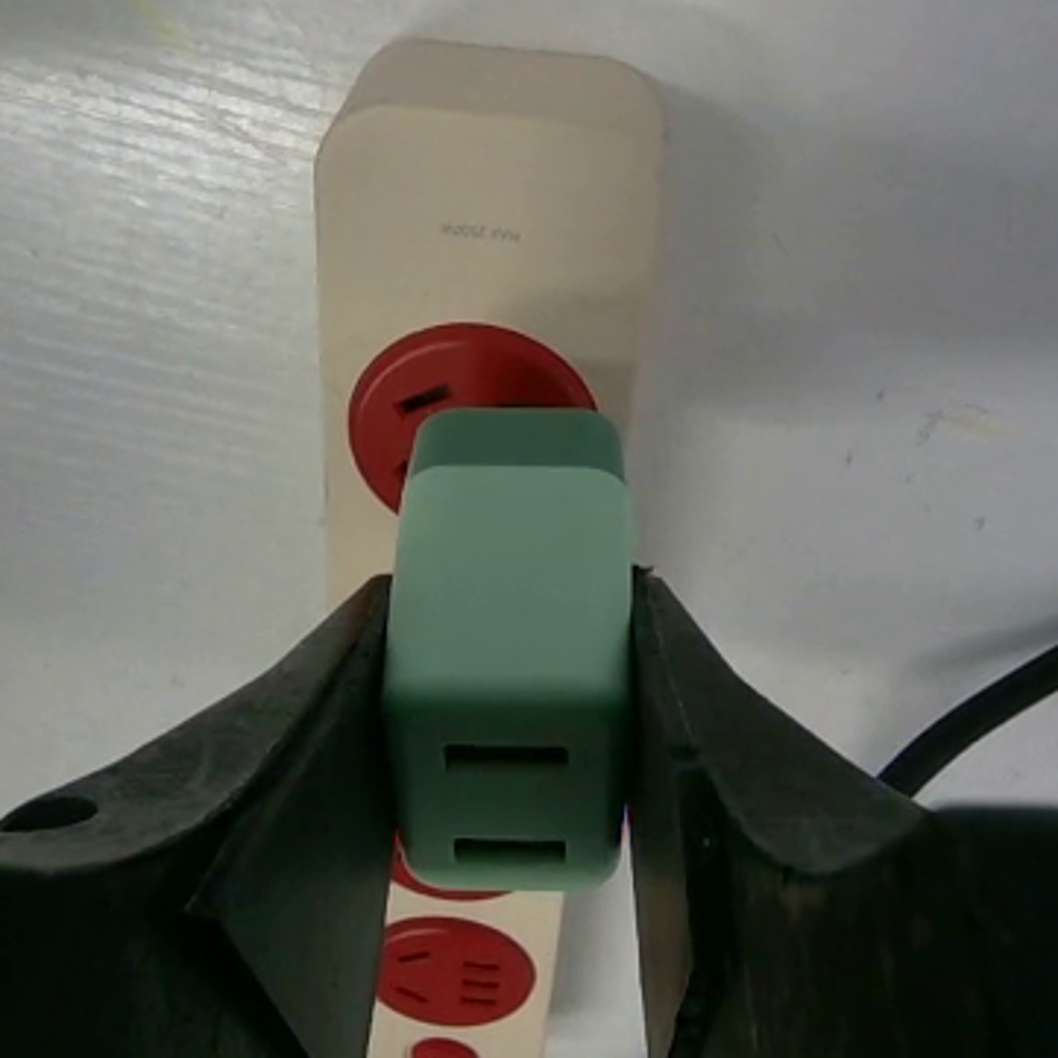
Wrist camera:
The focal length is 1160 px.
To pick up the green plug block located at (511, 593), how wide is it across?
2.4 cm.
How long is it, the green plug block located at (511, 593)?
5.5 cm.
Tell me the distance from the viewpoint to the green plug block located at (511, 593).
12.2 cm.
